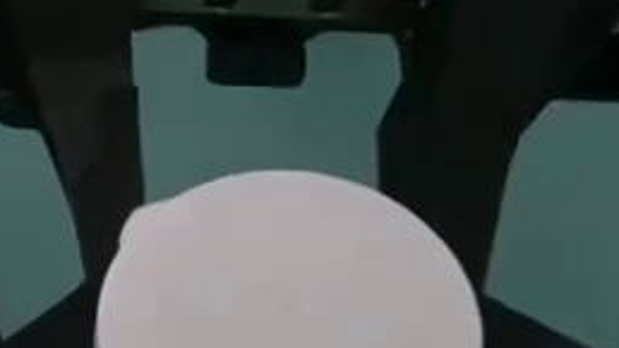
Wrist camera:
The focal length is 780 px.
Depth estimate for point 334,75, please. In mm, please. 450
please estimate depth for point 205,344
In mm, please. 72
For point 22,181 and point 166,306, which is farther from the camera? point 22,181
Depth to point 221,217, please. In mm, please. 82
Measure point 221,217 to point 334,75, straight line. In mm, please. 373
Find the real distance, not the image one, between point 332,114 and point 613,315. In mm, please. 174
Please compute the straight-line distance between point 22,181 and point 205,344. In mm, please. 384
